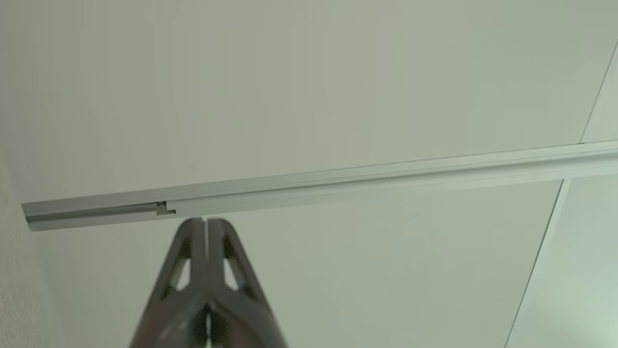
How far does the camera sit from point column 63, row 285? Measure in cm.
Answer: 74.8 cm.
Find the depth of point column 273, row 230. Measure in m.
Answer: 0.822 m.
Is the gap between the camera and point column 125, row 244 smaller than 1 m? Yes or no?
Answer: Yes.
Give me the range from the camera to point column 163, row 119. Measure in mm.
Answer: 655 mm.
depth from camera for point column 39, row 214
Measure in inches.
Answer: 26.4 in.
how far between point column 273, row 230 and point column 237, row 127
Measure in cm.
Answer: 22.2 cm.
